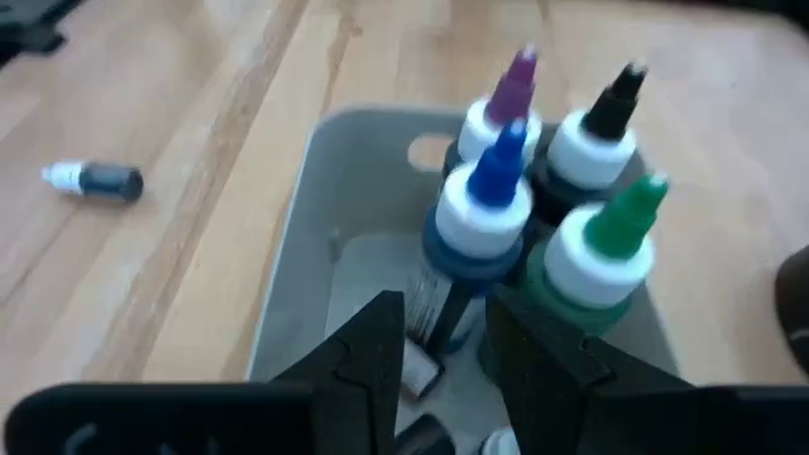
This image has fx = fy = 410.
(1) Which side of the tiny bottle at (475,220) is the inner side, facing the small bottle at (80,177), in the image, left or right?
Solution: left
(2) Which direction, left or right as seen in the image, should the tiny bottle at (475,220) be nudged to get it farther from the small bottle at (80,177)?
Solution: right
(3) Which of the small bottle at (80,177) or the tiny bottle at (475,220) would a ball rolled straight from the camera at constant speed hit first, if aimed at each in turn?
Solution: the tiny bottle
